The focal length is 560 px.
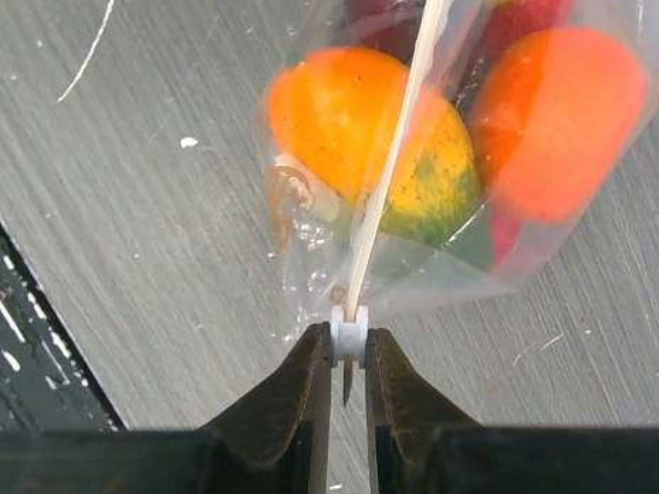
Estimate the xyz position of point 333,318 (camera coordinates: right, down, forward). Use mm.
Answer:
(1, 18, 138)

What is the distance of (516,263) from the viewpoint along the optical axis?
1.117 feet

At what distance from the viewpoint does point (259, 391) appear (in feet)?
0.32

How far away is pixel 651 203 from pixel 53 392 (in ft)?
1.28

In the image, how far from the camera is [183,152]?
1.065ft

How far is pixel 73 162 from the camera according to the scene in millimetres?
321

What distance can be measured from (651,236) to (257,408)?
1.127ft

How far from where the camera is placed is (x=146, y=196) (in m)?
0.33

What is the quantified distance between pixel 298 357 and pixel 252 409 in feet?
0.10

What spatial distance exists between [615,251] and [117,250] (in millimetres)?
308

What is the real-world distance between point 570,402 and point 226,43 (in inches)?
12.27

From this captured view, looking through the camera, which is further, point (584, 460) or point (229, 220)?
point (229, 220)

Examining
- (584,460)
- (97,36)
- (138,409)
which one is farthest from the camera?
(138,409)

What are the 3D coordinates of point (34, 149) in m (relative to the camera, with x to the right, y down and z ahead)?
(-0.164, -0.054, 0.319)

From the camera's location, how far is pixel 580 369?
359mm

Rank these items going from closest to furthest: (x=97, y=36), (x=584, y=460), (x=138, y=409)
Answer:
1. (x=584, y=460)
2. (x=97, y=36)
3. (x=138, y=409)

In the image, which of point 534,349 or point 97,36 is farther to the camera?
point 534,349

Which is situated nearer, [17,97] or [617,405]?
[17,97]

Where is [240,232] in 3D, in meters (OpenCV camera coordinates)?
(-0.052, -0.008, 0.332)

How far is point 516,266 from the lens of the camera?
1.121ft

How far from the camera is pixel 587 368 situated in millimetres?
359

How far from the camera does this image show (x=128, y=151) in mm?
323

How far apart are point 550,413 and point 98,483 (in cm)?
38.0
